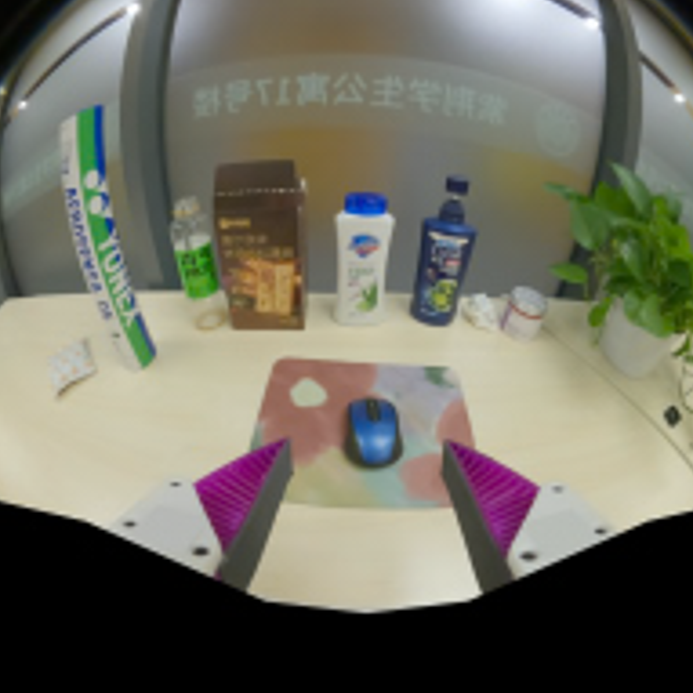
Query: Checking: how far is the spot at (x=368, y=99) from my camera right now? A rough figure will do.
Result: 43 cm
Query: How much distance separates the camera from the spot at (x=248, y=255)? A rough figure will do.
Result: 40 cm
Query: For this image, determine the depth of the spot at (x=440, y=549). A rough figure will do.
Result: 25 cm
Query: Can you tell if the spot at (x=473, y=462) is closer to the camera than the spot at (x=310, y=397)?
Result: yes
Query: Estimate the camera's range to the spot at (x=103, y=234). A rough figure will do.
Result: 28 cm
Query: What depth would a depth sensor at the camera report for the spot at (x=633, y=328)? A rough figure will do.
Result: 37 cm
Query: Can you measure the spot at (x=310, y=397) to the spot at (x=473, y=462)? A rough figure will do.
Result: 28 cm
